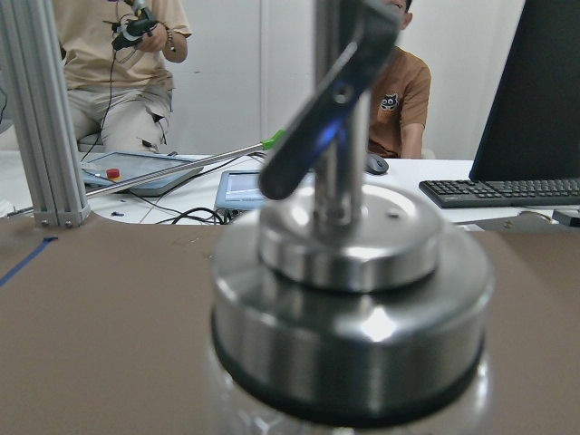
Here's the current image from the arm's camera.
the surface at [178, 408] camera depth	317 millimeters
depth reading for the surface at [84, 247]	535 millimeters
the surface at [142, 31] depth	1171 millimeters
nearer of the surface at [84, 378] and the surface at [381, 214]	the surface at [381, 214]
